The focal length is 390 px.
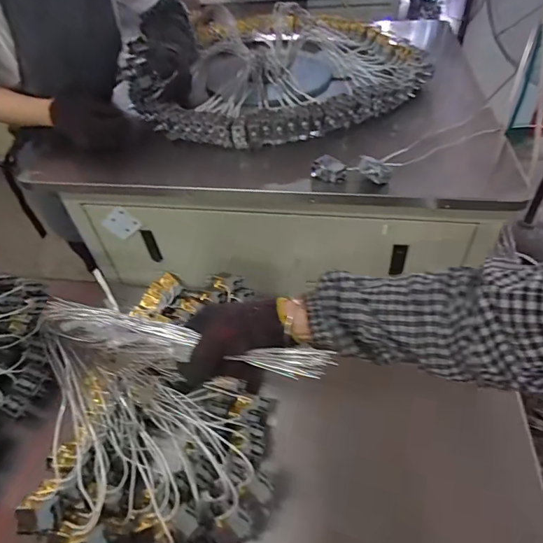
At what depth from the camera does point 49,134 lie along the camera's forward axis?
805 millimetres

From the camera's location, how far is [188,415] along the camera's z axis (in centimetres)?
57.5

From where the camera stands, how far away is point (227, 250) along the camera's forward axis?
0.823m

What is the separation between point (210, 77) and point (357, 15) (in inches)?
38.65

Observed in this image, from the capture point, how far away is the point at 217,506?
0.553 meters

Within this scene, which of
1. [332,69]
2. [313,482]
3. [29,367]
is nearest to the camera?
[313,482]

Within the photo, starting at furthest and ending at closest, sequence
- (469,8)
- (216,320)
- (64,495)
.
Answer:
(469,8), (64,495), (216,320)

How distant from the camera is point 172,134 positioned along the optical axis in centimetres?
76.7

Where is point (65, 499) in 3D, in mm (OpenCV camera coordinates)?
(-261, 290, 501)

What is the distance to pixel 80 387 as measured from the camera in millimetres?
524

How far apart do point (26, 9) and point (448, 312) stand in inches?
33.46

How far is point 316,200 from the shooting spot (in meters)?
0.668

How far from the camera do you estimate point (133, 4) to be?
0.869 m

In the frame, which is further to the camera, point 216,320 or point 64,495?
point 64,495

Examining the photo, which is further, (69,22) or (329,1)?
(329,1)

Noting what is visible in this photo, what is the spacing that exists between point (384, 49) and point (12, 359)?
3.576ft

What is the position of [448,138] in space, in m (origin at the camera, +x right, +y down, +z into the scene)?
(0.329, -0.246, 0.721)

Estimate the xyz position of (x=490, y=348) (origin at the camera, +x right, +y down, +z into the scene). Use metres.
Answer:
(0.175, 0.062, 0.310)

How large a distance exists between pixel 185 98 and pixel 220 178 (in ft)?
1.054

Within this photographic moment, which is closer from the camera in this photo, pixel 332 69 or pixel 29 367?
pixel 29 367

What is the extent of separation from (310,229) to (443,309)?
0.405 meters

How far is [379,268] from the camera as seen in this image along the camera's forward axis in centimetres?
75.9

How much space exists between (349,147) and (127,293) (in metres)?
0.600
